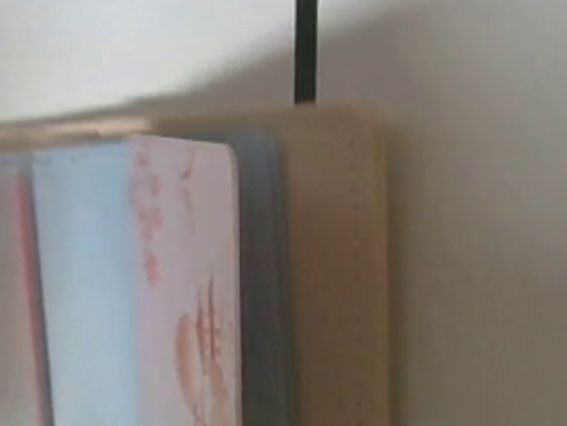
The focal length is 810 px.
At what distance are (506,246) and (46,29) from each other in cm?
10.1

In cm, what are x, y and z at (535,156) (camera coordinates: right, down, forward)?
(3.1, -0.7, 10.2)

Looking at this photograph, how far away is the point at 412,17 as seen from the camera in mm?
111

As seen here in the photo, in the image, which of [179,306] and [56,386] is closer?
[179,306]

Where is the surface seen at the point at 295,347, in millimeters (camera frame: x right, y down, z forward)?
(2, 20, 122)

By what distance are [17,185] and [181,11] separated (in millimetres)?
48

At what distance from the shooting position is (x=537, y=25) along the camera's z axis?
3.98 inches

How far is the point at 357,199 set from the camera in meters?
0.117

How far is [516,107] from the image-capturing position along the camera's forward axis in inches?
4.06

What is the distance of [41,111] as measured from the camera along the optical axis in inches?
6.38

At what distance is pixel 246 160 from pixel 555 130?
0.045 meters

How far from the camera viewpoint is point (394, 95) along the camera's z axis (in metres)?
0.113

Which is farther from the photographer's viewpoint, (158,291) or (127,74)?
(127,74)

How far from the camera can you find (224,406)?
112 mm

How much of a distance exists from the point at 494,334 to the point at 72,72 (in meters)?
0.094

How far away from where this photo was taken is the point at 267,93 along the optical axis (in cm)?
12.7
